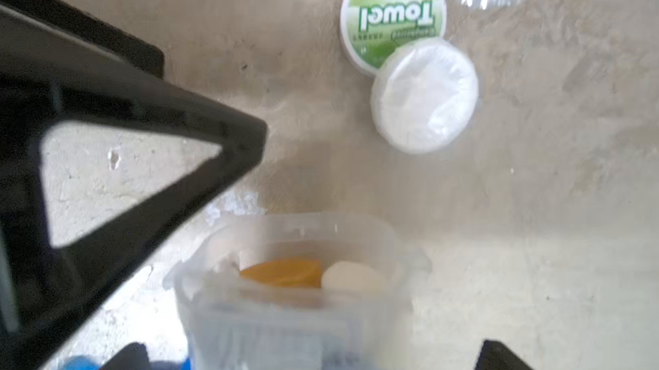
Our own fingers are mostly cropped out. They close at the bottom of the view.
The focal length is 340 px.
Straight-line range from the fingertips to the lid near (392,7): 13 centimetres.
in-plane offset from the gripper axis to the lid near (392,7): Right: 3 centimetres and up: 8 centimetres.
